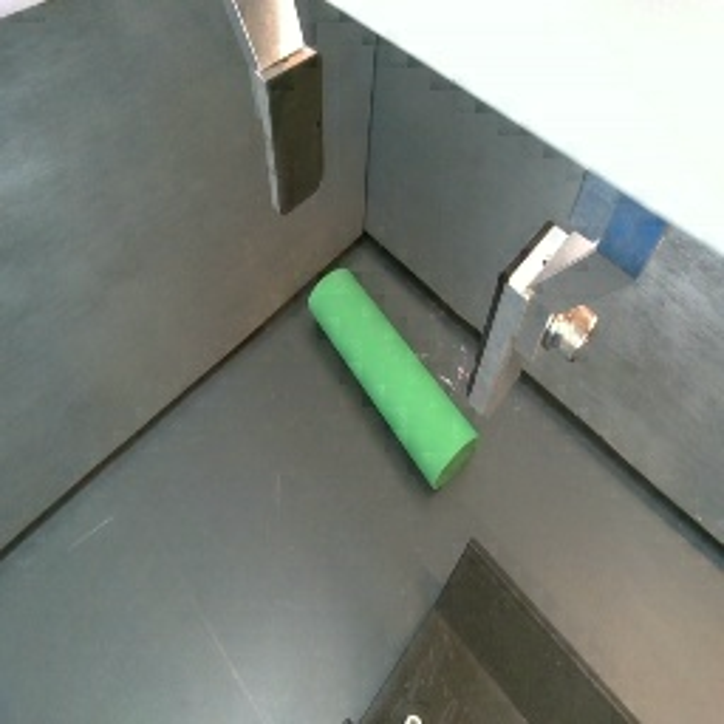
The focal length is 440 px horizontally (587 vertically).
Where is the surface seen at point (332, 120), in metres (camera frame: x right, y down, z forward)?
(-0.019, -0.161, 0.386)

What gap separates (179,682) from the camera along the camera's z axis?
0.824 feet

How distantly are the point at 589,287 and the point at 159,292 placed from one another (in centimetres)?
29.7

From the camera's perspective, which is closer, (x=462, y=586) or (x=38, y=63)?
(x=462, y=586)

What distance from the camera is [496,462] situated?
31.3 cm

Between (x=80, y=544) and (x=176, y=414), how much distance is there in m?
0.088

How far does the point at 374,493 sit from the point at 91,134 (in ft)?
0.865

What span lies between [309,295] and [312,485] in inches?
4.60

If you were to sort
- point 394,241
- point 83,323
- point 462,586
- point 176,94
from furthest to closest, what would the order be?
point 394,241 → point 176,94 → point 83,323 → point 462,586

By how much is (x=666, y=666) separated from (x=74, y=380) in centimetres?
39.0

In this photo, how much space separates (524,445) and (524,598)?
10.2 centimetres

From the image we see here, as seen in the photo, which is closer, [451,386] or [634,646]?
[634,646]

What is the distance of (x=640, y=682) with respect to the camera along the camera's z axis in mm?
249

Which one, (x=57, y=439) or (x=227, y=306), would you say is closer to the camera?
(x=57, y=439)

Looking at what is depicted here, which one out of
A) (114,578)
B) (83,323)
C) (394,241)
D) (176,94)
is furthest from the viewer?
(394,241)

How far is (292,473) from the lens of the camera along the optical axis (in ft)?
1.016

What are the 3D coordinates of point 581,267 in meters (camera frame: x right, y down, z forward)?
(0.051, -0.017, 0.099)

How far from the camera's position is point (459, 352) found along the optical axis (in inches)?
14.08

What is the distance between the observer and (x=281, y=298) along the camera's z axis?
371 mm

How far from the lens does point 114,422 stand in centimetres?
31.0

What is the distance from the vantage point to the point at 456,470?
0.310m

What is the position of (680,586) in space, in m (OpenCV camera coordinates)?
(0.203, 0.103, 0.272)

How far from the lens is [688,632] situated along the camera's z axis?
0.261 metres
